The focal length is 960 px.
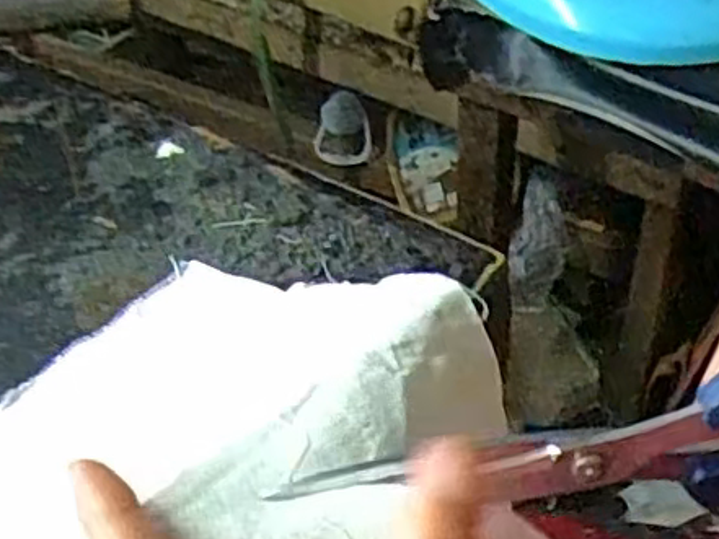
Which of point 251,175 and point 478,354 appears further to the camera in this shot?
point 251,175

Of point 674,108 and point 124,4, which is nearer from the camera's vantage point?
point 124,4

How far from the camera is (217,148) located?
491mm

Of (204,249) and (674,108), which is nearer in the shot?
(204,249)

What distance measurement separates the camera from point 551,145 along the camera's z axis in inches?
38.85

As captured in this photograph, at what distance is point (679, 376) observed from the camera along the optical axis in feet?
3.584

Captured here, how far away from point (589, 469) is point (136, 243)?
27.2cm

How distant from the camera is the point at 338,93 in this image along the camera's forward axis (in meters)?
1.237

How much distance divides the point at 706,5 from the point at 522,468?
1.641ft

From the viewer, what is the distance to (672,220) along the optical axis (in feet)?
3.171

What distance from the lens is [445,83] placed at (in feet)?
2.663

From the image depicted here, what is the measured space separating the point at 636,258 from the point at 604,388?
0.231m

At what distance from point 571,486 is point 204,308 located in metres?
0.212

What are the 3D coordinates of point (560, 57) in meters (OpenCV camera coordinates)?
(0.145, -0.152, 0.682)

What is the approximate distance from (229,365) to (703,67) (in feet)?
1.387

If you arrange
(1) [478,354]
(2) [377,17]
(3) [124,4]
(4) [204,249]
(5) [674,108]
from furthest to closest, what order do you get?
(2) [377,17], (5) [674,108], (3) [124,4], (4) [204,249], (1) [478,354]

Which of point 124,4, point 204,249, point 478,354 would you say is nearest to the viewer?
point 478,354

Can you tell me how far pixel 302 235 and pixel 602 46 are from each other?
33.0 centimetres

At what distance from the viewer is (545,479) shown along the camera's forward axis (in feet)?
0.810

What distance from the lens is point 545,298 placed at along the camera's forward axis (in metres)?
1.128

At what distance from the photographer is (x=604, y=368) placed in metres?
1.194

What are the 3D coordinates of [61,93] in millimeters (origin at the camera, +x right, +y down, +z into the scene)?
(-157, -93, 545)

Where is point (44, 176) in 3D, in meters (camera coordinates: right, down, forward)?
(-0.152, -0.045, 0.496)
